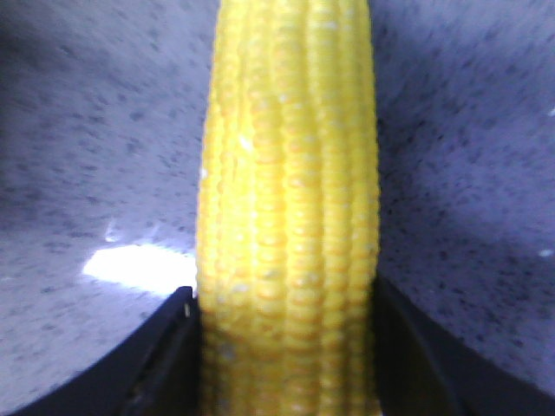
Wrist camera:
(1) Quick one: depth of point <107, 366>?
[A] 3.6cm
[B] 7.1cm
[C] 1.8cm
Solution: B
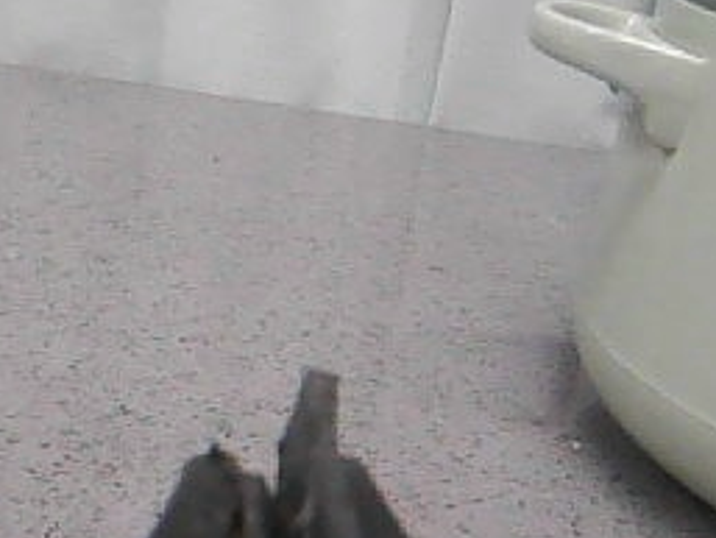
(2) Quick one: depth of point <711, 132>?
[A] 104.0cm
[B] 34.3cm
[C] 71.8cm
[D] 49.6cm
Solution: B
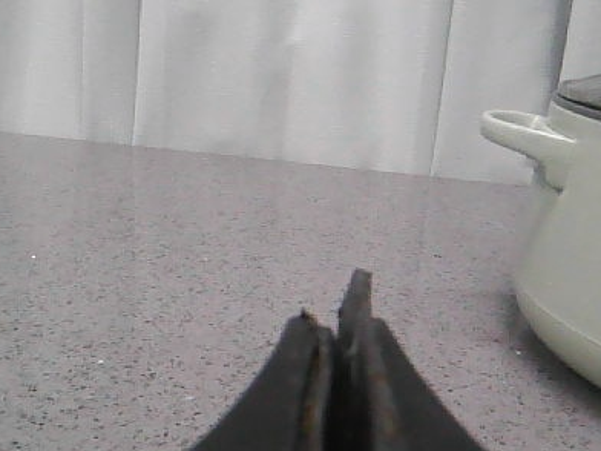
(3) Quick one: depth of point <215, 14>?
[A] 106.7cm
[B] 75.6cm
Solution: B
